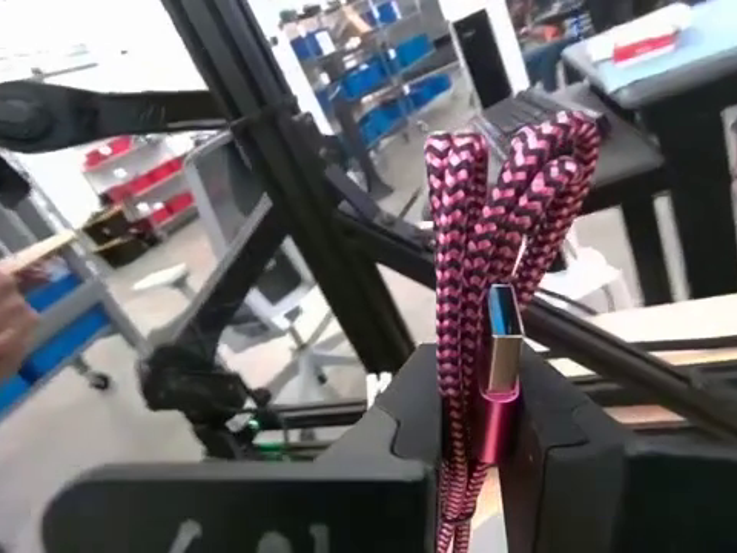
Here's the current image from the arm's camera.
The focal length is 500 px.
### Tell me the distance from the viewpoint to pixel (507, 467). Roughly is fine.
75mm.

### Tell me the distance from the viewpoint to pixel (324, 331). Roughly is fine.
2168mm.

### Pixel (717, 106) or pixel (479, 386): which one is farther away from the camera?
Pixel (717, 106).

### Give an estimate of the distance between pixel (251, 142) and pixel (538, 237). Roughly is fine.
247mm.

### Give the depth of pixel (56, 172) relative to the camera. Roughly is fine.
4714mm.

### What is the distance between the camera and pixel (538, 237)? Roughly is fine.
83mm.

